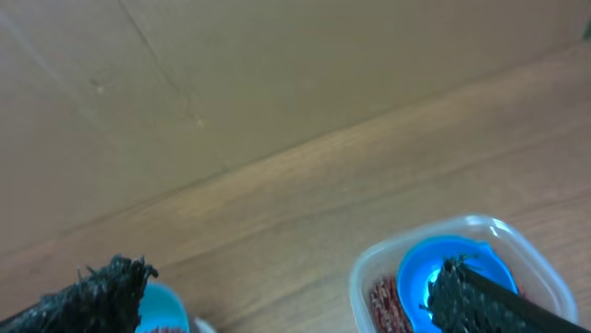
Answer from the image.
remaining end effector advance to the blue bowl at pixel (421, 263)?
Approximately 5.6 inches
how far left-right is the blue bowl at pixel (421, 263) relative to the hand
4.6 inches right
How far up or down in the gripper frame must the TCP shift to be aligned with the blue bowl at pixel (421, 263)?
4.9 inches down
